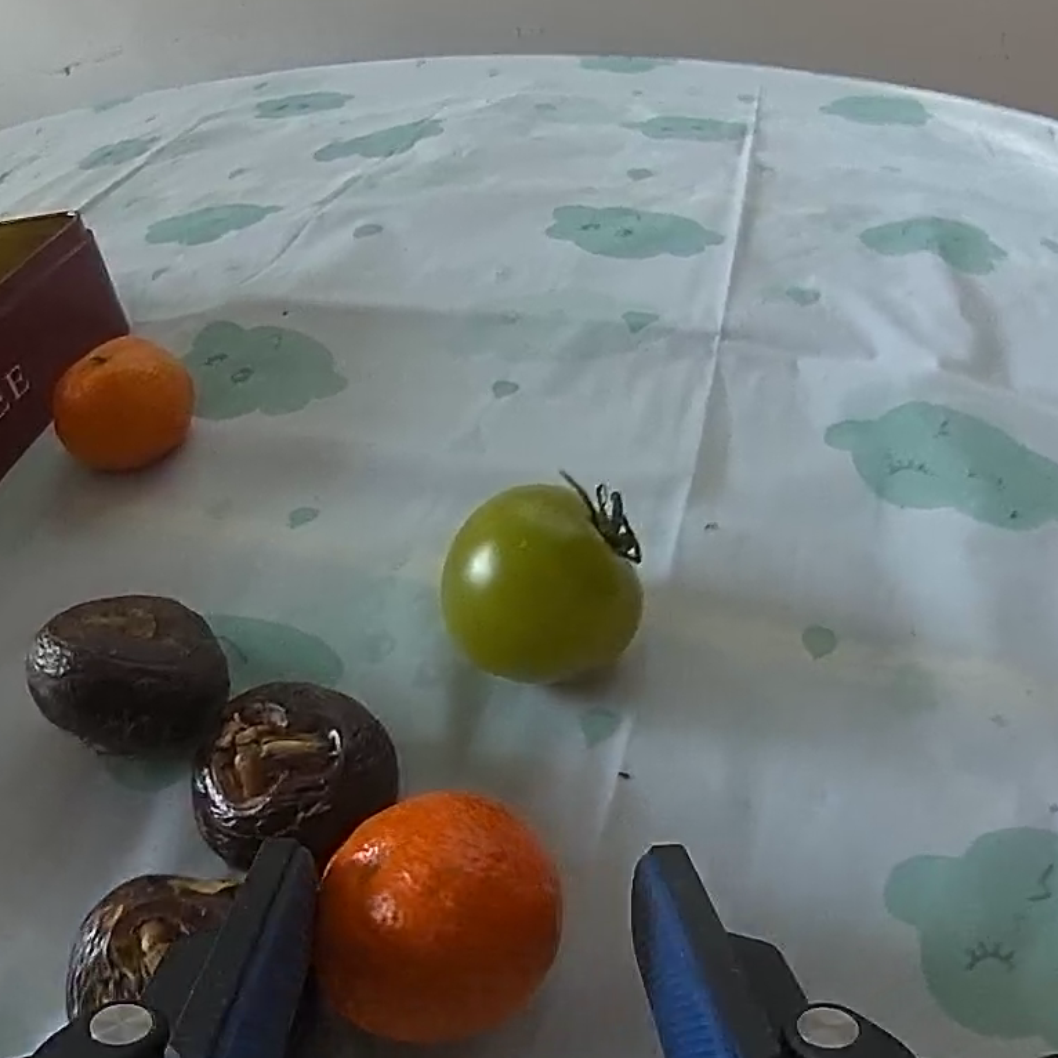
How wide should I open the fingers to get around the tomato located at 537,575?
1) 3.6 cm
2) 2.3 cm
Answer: 1
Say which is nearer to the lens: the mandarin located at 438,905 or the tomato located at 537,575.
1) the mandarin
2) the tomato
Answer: 1
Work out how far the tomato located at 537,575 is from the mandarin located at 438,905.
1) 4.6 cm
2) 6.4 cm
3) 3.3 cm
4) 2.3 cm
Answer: 2
